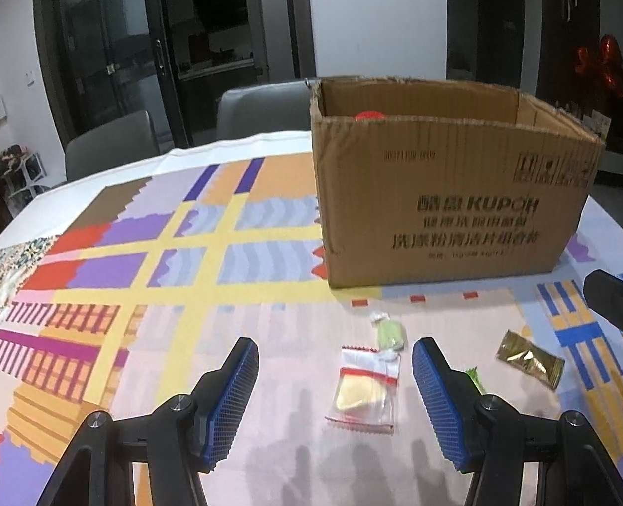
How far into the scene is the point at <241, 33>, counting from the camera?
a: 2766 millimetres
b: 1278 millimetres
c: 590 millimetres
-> a
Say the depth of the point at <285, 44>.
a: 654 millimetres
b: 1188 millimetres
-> b
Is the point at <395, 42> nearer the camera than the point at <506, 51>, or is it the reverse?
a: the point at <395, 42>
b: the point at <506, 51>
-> a
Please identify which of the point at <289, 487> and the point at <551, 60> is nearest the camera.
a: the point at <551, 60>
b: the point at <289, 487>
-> b
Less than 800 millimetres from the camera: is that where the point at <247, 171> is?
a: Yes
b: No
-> a
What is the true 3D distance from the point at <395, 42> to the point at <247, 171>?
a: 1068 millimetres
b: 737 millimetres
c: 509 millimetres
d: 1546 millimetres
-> a
